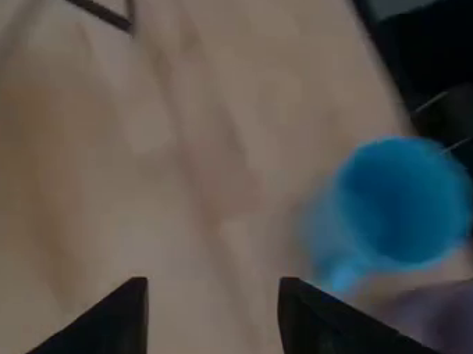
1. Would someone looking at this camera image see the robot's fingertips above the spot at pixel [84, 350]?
yes
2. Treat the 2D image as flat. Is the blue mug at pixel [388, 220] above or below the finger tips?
above
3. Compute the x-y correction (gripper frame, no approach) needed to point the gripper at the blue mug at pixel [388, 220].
15.6 centimetres right and 6.5 centimetres down
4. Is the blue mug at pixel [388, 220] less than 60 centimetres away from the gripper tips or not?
yes
